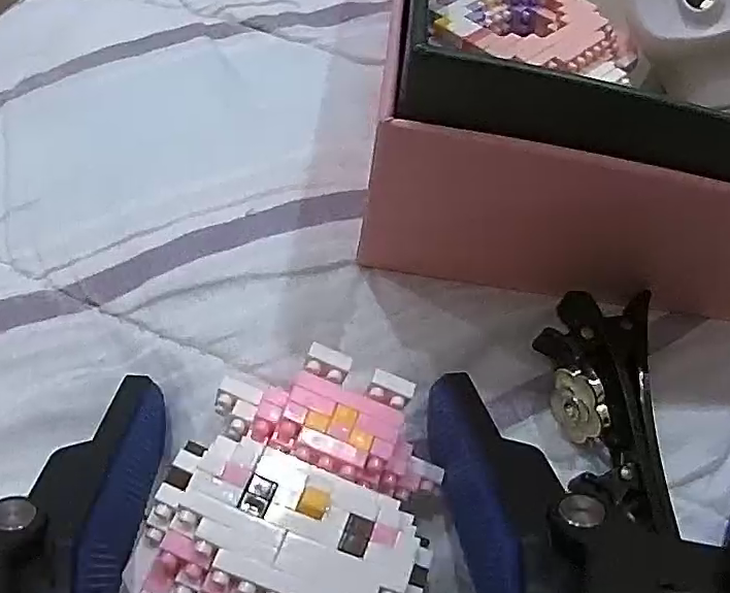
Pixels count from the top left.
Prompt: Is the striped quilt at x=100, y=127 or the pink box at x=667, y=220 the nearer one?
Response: the pink box

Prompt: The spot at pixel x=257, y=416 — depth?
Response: about 110 millimetres

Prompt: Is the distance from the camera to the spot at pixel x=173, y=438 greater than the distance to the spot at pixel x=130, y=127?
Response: no

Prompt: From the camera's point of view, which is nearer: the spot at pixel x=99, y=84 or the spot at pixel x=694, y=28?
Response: the spot at pixel x=694, y=28

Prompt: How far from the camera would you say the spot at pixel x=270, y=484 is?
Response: about 99 millimetres

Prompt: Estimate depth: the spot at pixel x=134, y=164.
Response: about 144 millimetres

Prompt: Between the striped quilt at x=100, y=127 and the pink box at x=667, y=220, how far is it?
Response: about 135 millimetres

